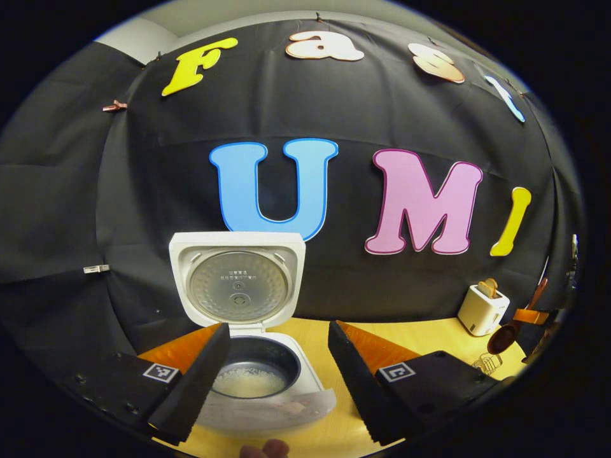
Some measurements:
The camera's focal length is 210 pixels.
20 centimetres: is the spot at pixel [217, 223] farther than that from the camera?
Yep
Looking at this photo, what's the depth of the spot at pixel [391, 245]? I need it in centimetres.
51.1 centimetres
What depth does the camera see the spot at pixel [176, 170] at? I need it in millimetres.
517 millimetres
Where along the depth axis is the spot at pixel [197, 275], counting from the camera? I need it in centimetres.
32.6 centimetres
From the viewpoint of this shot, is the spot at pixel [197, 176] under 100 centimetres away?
Yep
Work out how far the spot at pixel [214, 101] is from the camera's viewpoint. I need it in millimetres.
454 millimetres
